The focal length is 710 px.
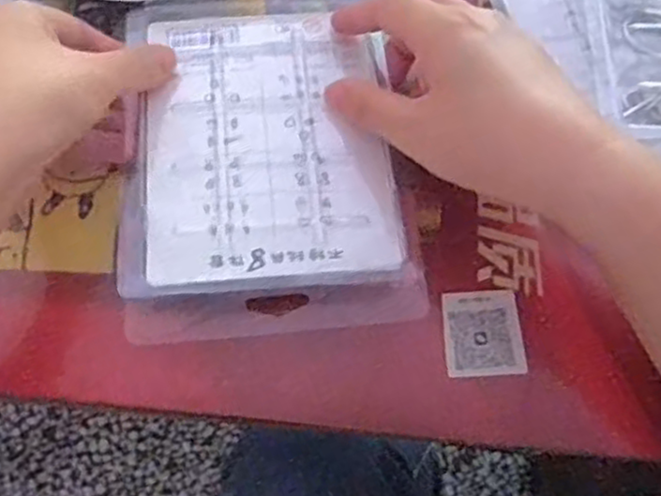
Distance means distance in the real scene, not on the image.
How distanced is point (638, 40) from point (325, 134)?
164 millimetres

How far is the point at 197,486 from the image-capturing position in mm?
988

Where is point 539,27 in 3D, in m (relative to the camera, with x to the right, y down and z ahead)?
(0.109, -0.116, 0.376)

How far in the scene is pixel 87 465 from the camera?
3.237ft

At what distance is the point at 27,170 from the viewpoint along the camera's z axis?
27.1 cm

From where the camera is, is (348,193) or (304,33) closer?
(348,193)

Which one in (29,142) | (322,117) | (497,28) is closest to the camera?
(29,142)

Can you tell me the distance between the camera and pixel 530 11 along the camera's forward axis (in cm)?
38.0

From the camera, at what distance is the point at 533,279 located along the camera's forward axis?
33.7 centimetres

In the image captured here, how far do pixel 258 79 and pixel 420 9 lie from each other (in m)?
0.090

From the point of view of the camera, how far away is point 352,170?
1.073 feet

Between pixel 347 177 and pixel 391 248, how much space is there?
0.040 m

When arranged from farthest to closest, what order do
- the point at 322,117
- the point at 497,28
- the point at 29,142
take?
the point at 322,117 → the point at 497,28 → the point at 29,142

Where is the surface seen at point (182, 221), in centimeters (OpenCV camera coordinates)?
(-6.6, -1.2, 31.1)

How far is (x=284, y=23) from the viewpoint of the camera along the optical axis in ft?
1.207

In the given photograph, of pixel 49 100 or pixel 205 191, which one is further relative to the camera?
pixel 205 191

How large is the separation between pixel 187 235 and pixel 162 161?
4.1 centimetres

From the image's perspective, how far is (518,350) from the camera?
32.2 cm

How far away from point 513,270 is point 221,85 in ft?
0.547

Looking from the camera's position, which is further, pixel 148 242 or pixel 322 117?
pixel 322 117

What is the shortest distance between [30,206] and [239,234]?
0.111 metres

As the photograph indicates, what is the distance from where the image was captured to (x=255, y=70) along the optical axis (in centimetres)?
35.2

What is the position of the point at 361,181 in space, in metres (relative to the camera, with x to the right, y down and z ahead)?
(0.014, -0.031, 0.325)
